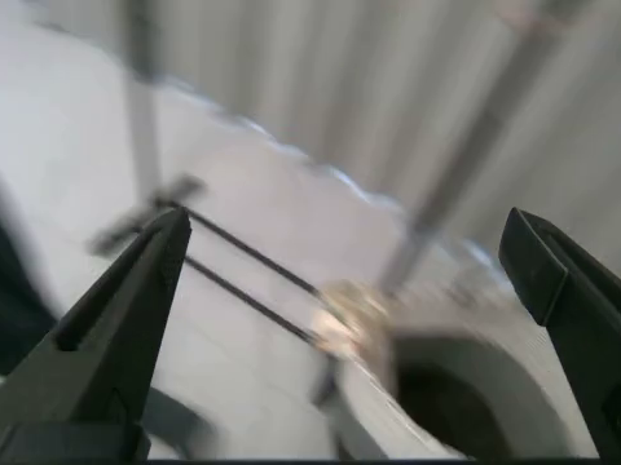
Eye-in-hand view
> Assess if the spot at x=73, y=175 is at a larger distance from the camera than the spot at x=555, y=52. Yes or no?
yes
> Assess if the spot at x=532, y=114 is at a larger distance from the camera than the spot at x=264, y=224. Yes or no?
no
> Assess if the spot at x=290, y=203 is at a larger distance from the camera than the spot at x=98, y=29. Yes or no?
no
